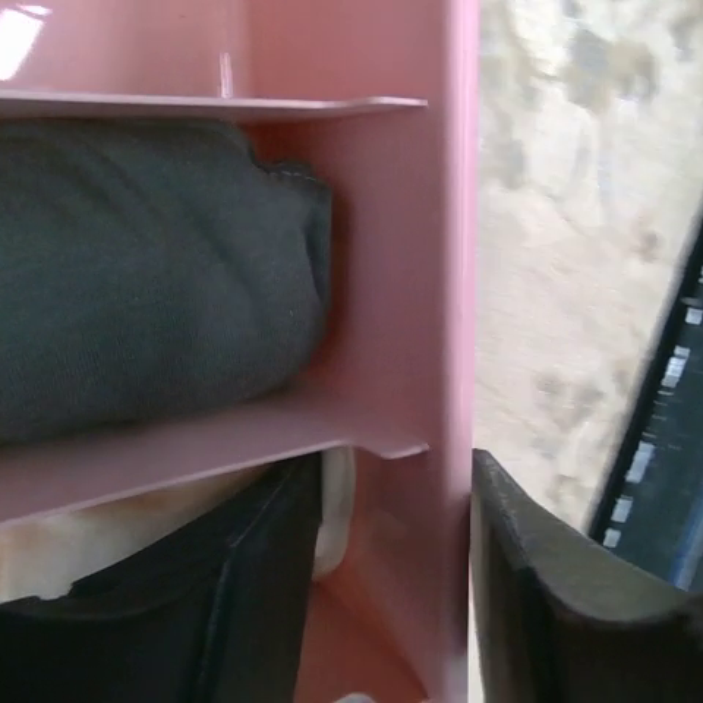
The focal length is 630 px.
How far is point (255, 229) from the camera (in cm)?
11.1
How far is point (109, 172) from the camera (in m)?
0.099
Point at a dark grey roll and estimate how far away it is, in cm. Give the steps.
Position in the image: (65, 271)
Endpoints: (62, 122), (63, 434)
Apparent span = sqrt((63 - 62)^2 + (434 - 122)^2) = 312 px
True span ≈ 5.1 cm
Depth = focal length * true span / apparent span = 630 * 5.1 / 312 = 10.3 cm
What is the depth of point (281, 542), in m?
0.102
